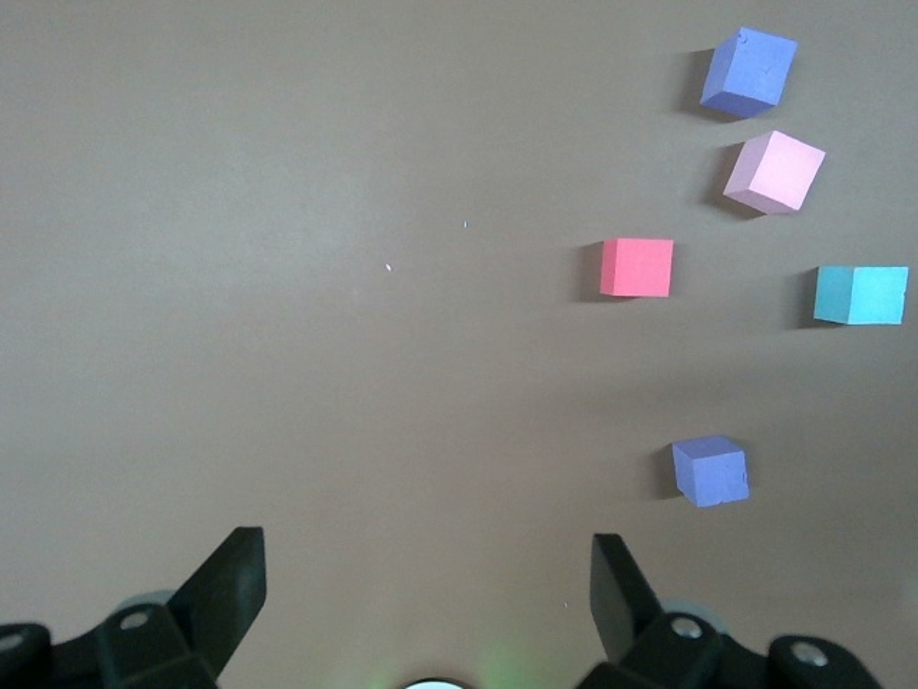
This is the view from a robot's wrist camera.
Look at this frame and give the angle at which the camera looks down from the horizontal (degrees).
81
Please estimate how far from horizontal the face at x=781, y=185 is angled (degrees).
2
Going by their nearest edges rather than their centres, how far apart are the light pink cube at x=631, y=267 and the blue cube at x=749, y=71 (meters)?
0.150
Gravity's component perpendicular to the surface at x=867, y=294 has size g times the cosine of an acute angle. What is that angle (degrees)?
2
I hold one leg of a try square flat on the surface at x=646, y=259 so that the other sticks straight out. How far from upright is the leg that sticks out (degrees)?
1
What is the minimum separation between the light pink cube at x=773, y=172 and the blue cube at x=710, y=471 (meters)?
0.258
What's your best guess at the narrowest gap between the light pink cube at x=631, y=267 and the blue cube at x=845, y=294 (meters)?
0.191
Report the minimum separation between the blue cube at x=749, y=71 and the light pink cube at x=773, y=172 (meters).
0.024
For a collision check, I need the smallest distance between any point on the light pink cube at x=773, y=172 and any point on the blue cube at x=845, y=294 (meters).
0.087
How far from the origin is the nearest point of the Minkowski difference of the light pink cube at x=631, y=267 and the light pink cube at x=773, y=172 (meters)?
0.090
